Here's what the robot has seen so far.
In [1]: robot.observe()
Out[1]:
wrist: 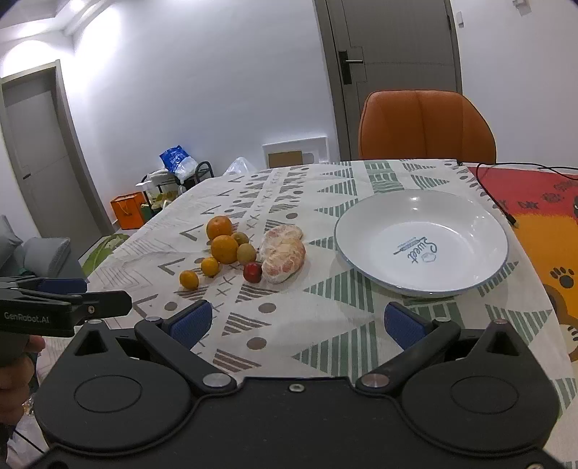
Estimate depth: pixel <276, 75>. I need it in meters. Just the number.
1.528
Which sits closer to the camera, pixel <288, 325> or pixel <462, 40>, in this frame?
pixel <288, 325>
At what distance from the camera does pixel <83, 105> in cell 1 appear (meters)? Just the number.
1.774
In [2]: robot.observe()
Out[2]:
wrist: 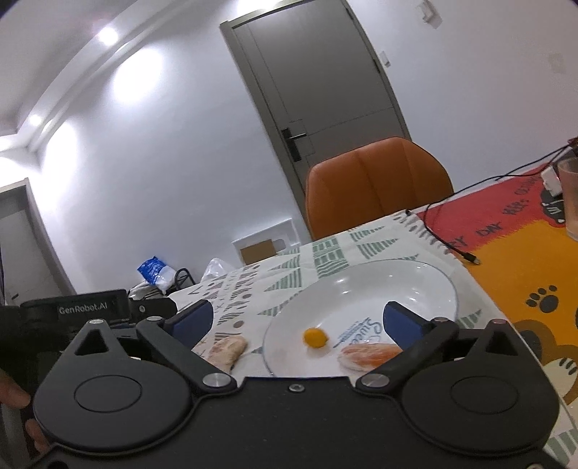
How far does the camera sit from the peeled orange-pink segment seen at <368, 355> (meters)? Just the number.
0.213
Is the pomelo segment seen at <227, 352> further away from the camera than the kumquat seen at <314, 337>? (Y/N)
Y
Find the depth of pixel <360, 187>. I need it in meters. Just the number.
0.822
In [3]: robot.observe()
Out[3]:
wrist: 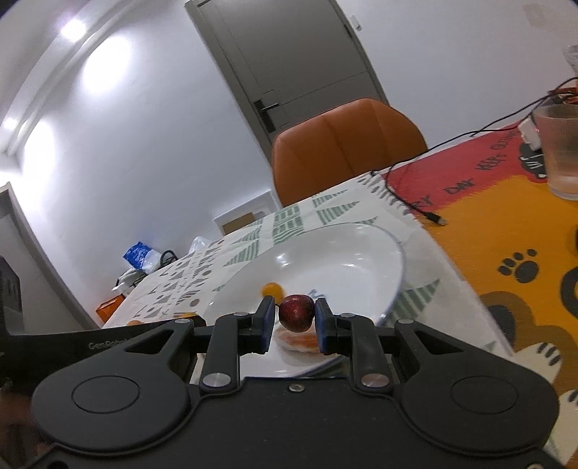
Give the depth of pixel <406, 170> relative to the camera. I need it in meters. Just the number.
0.471
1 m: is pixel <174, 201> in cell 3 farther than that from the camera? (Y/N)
Y
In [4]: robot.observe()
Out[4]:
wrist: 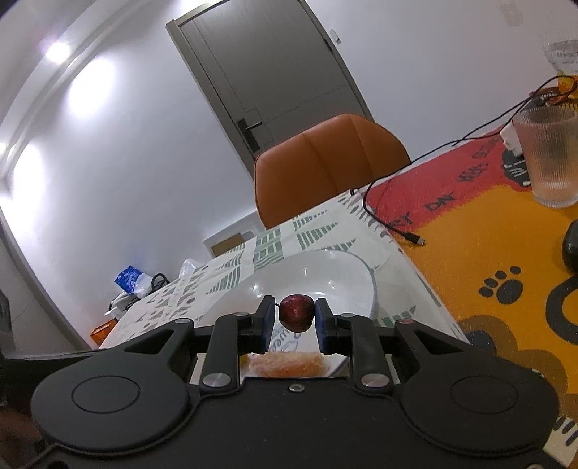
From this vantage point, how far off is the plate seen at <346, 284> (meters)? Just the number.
0.242
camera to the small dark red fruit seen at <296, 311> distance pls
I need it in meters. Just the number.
0.124
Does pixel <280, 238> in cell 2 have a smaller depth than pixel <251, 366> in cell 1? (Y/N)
N
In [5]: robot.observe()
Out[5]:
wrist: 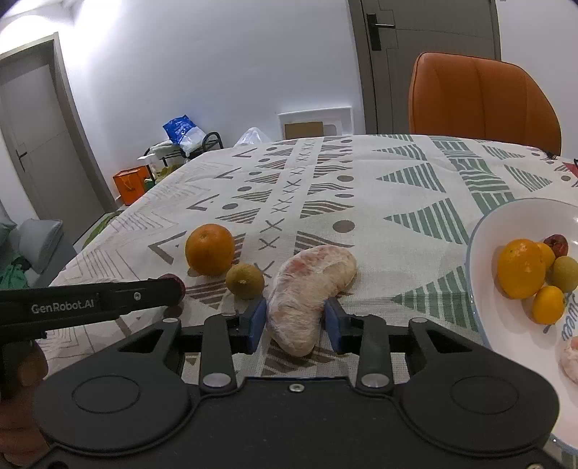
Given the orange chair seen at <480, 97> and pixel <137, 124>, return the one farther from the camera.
pixel <137, 124>
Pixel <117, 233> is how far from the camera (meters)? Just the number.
0.302
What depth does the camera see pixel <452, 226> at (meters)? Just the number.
0.202
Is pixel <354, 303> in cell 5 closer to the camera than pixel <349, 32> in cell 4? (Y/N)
Y
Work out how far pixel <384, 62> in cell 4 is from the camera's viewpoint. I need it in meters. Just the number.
1.000
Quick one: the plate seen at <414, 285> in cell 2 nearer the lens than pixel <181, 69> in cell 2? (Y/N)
Y
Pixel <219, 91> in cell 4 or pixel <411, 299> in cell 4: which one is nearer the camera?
pixel <411, 299> in cell 4
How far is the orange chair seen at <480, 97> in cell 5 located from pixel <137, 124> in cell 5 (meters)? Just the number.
2.279
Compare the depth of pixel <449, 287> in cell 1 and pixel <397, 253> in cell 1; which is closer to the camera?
pixel <449, 287> in cell 1
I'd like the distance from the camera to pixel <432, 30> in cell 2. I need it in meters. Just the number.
0.728
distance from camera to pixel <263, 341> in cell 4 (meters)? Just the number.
0.093
